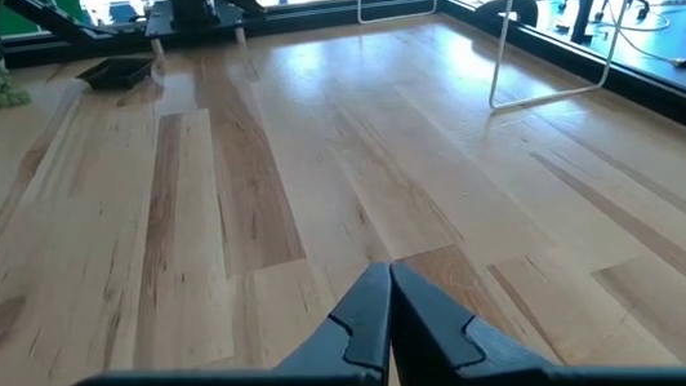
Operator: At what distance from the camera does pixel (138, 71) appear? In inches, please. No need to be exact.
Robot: 18 inches
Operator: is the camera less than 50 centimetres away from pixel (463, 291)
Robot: yep
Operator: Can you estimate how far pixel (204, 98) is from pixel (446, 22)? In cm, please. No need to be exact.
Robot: 37 centimetres
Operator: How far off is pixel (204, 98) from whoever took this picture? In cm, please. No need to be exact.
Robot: 43 centimetres
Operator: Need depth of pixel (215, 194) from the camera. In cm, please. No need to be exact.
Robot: 29 centimetres
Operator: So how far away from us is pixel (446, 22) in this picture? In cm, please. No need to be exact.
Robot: 61 centimetres
